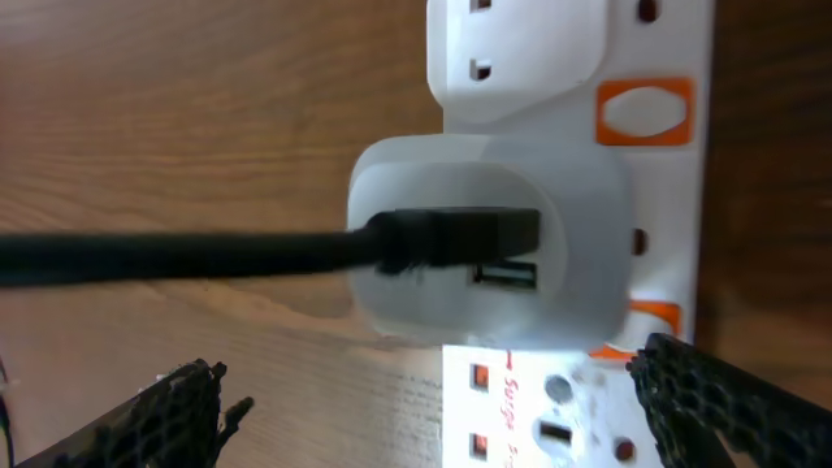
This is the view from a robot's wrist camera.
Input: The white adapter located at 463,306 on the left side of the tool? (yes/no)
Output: No
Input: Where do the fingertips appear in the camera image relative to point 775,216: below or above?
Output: Below
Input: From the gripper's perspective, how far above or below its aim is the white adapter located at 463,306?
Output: Up: 2.0 centimetres
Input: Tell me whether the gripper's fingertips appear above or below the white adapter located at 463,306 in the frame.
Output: Below
